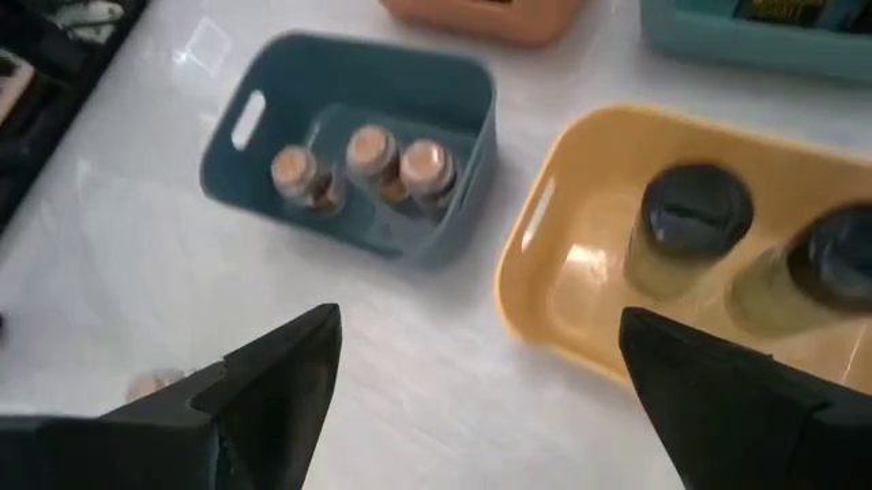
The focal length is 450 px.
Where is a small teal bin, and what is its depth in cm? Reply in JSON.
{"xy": [337, 83], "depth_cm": 37.3}
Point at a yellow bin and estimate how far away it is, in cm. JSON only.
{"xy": [564, 290], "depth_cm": 29.4}
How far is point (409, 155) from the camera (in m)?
0.298
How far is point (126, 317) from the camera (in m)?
0.410
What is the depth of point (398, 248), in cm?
34.9
